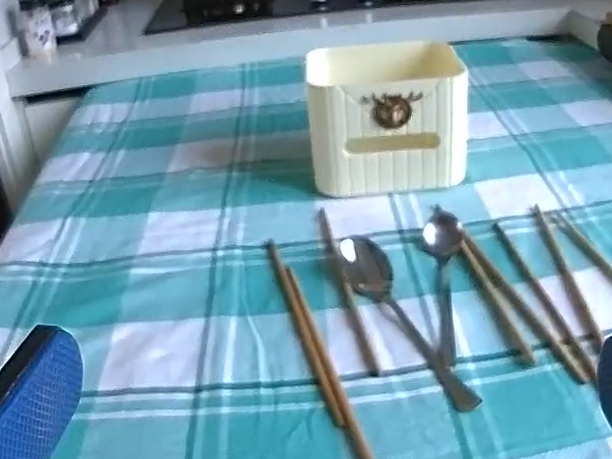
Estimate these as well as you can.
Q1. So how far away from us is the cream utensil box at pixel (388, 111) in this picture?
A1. 60.8 centimeters

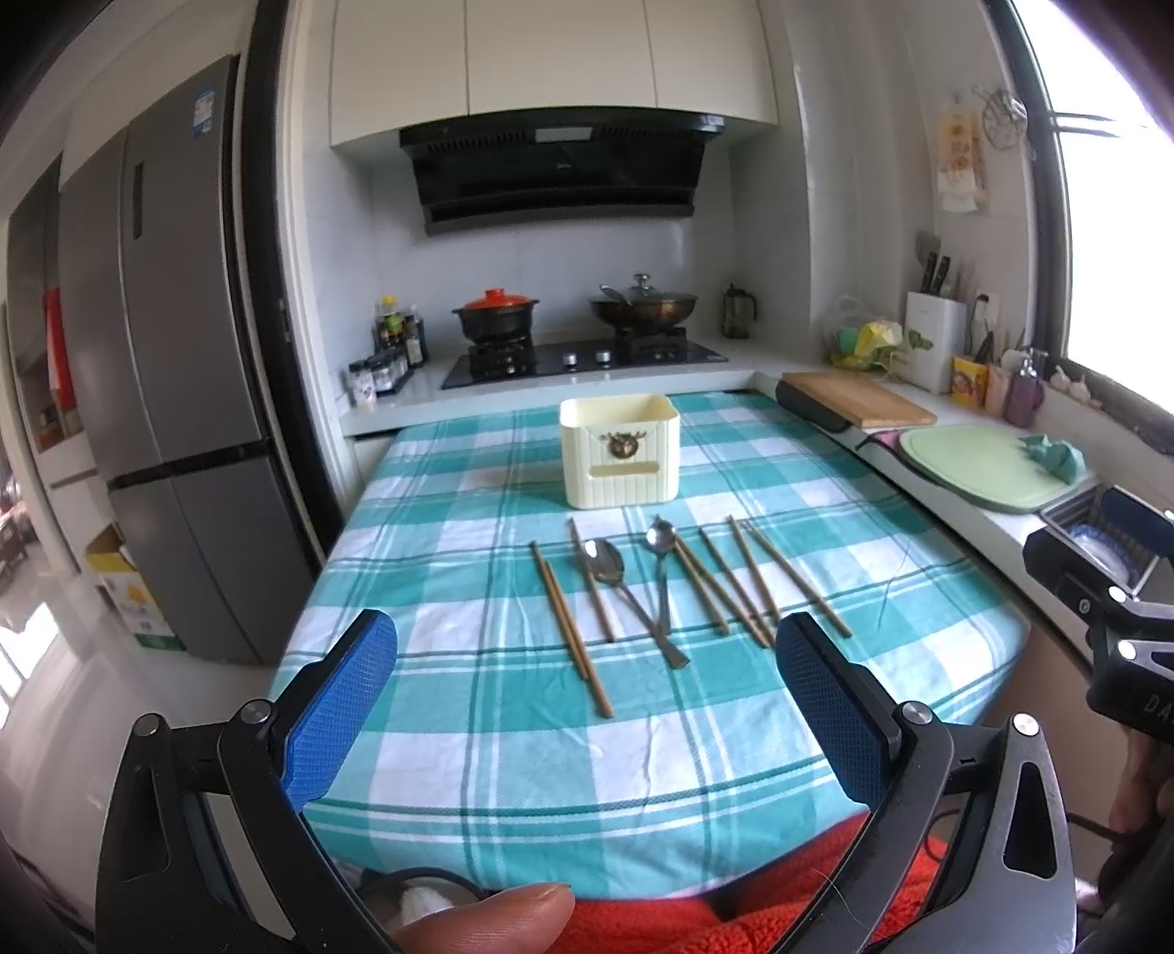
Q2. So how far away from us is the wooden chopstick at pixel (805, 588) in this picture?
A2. 45.8 centimeters

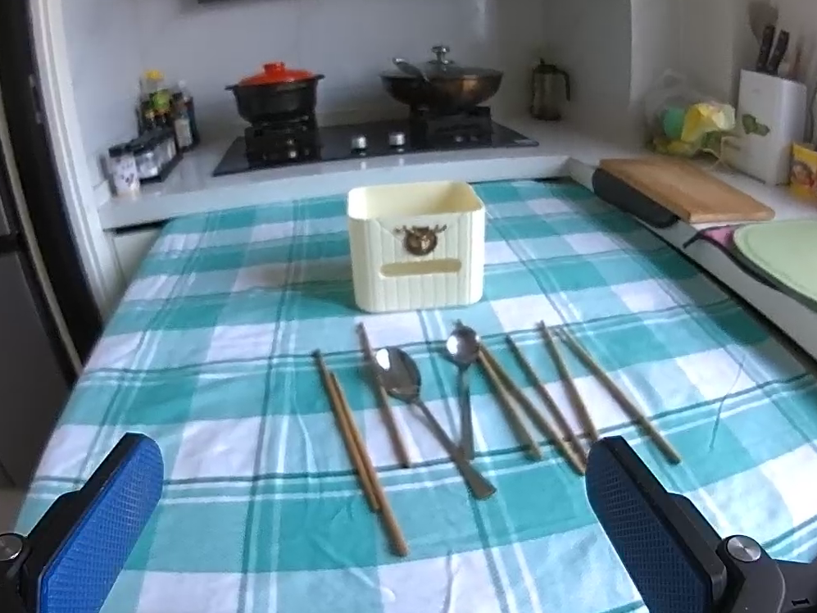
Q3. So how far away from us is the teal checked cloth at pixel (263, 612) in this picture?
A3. 29.2 centimeters

